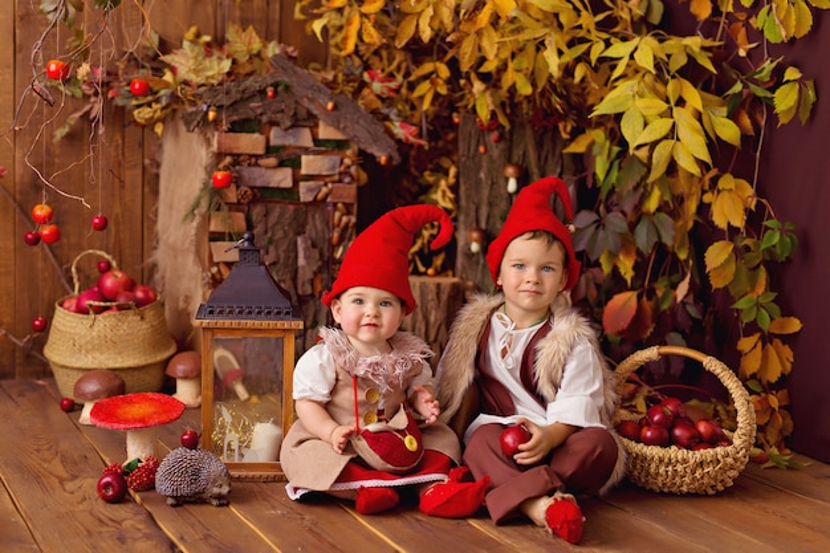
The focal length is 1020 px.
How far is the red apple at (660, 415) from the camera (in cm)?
264.6
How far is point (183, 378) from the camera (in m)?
3.295
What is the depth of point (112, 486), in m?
2.373
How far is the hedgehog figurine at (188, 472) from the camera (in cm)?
237.3
